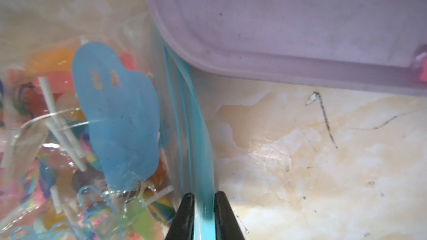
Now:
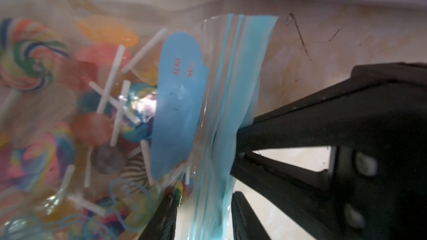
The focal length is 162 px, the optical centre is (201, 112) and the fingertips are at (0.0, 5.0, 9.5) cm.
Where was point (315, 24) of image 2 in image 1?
[354, 106]
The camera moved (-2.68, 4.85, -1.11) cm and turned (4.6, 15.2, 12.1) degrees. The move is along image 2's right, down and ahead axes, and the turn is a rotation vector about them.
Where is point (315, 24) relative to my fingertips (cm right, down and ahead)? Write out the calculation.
In image 1: (354, 106)
Lens distortion: small
With the camera's turn undone = (354, 106) rotated by (-4.6, -15.2, -12.1) degrees = (285, 97)
Disparity in y = 97 - 24 = 73 px
Pixels from centre = 97 - 112 = -15 px
Depth = (focal length * move down - pixels from centre * move ahead) / disparity = (162 * 4.85 - (-15) * (-1.11)) / 73 = (785.7 - 16.65) / 73 = 769.05 / 73 = 10.5 cm
Right of the camera ~ 7.4 cm
Down from the camera ~ -5.4 cm
From the fingertips = (right, down, depth) - fingertips = (7.4, -5.4, 10.5) - (0.0, 5.0, 9.5) = (7.4, -10.4, 1.0) cm
Would the fingertips close on that exact spot? no
